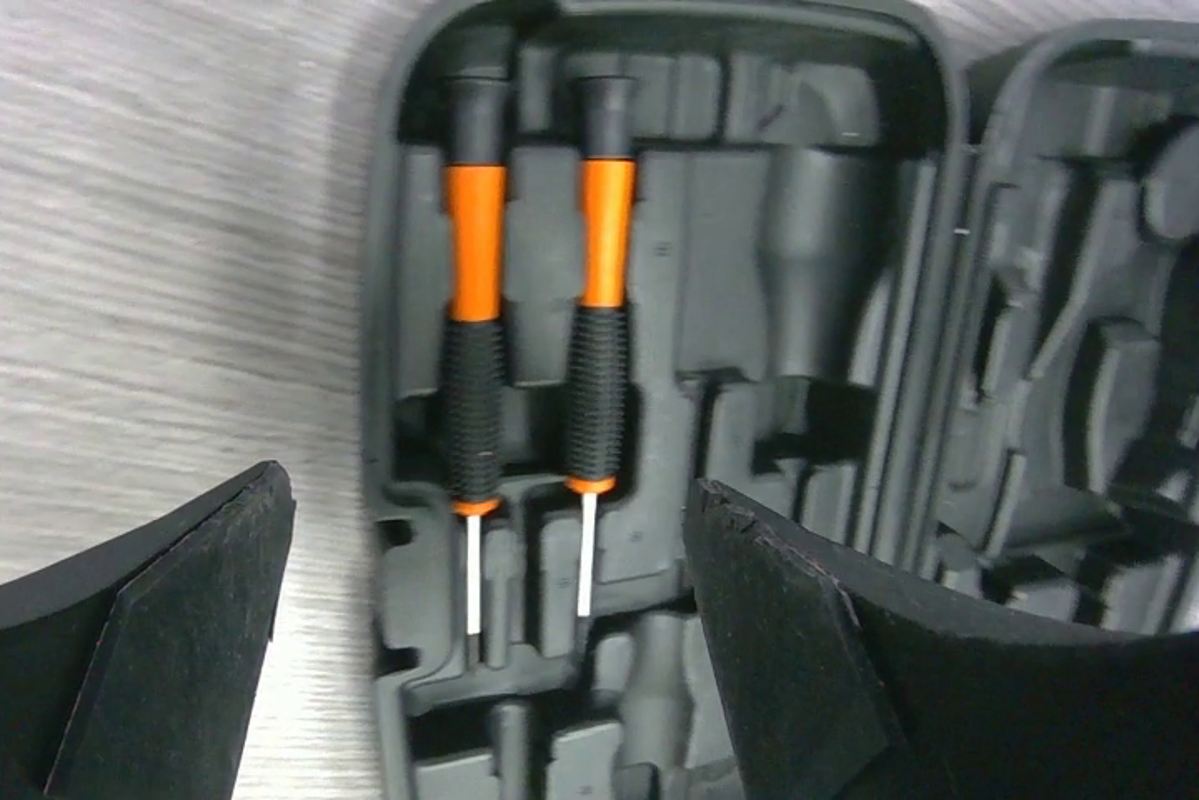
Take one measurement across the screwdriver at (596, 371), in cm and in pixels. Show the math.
Physical span ~ 13.1 cm
Edges: (587, 617), (608, 78)
Span in pixels = sqrt((608 - 587)**2 + (617 - 78)**2) = 539 px
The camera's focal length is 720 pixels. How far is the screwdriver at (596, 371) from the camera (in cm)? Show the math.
Distance = focal length * physical span / span in pixels = 720 * 13.1 / 539 = 17.5 cm
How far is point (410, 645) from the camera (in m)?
0.18
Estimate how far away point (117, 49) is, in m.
0.14
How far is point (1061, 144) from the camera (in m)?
0.21
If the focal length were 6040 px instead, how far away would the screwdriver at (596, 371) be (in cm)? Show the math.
Distance = focal length * physical span / span in pixels = 6040 * 13.1 / 539 = 146.8 cm
